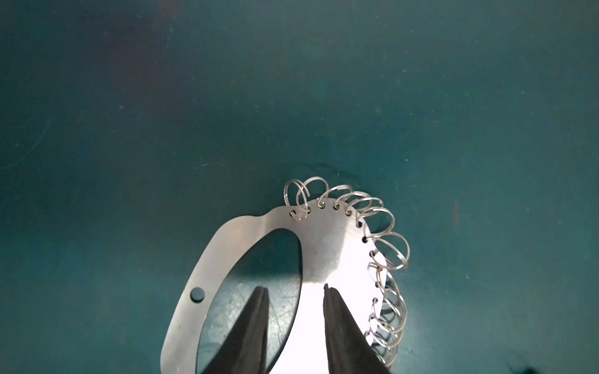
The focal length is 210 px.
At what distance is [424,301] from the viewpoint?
0.454 ft

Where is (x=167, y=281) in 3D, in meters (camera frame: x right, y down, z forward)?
(-0.078, 0.057, 0.127)

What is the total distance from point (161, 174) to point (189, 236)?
0.04m

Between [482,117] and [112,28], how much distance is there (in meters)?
0.25

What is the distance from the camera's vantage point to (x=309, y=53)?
0.14 metres

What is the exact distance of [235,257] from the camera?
0.427ft

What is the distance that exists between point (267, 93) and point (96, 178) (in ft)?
0.37

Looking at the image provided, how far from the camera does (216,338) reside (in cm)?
12.7

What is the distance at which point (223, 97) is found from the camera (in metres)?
0.13

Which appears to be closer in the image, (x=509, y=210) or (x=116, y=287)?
(x=116, y=287)

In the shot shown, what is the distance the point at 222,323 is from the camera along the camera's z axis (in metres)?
0.13

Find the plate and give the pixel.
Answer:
(323, 239)

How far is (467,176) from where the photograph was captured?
0.14m

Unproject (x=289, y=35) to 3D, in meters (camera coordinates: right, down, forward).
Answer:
(-0.004, -0.089, 0.137)

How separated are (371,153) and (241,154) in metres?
0.09

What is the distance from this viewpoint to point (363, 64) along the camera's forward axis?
14.0cm
